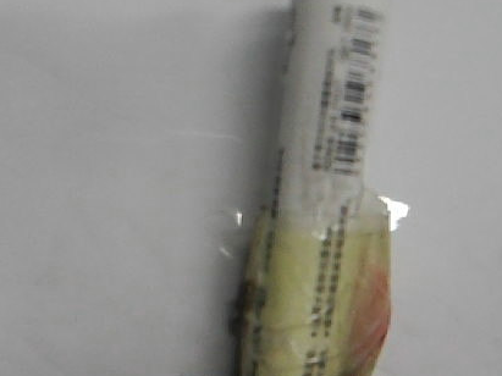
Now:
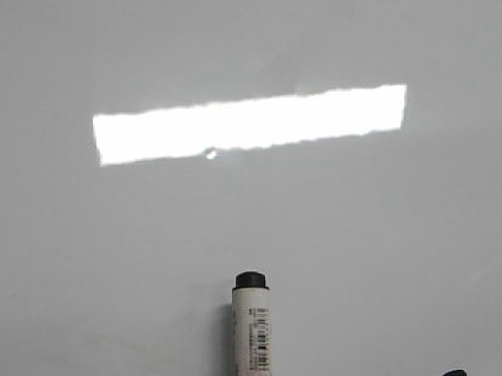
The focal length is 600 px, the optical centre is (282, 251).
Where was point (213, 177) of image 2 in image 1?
out of view
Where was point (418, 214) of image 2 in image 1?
out of view
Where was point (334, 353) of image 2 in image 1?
out of view
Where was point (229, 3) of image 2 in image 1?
out of view
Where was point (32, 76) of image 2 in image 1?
out of view
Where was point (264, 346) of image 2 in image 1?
[357, 113]
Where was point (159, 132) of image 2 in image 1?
out of view
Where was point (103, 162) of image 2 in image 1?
out of view
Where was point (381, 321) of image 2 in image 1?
out of view
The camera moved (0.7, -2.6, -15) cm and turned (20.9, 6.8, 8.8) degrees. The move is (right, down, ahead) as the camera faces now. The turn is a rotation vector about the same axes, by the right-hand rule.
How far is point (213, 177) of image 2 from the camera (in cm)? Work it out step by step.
Same point in image 1: out of view, so can't triangulate
Estimated depth ≈ 28.5 cm
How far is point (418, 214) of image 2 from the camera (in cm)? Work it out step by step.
Same point in image 1: out of view, so can't triangulate
Estimated depth ≈ 30.6 cm
